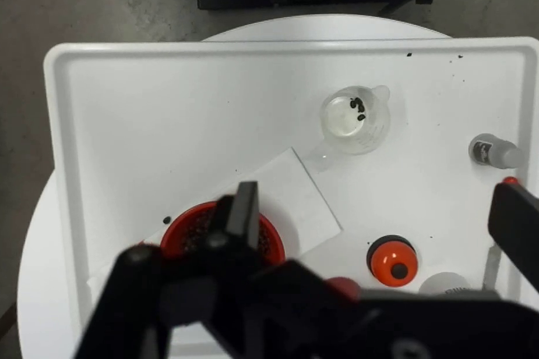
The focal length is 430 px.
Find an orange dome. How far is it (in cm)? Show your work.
Position in the image: (391, 257)
Opposite edges: (366, 261), (418, 261)
Span in the image = 418 - 366 = 52 px
Actual span ≈ 7.2 cm
Depth = focal length × actual span / span in the image = 430 × 7.2 / 52 = 59.5 cm
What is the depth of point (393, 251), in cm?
60.7
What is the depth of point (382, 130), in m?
0.60
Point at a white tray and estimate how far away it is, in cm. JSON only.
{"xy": [164, 115], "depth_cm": 59.7}
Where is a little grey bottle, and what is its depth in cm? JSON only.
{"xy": [492, 150], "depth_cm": 56.1}
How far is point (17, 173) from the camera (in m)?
1.38
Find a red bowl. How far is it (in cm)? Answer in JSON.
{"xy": [173, 234], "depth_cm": 57.8}
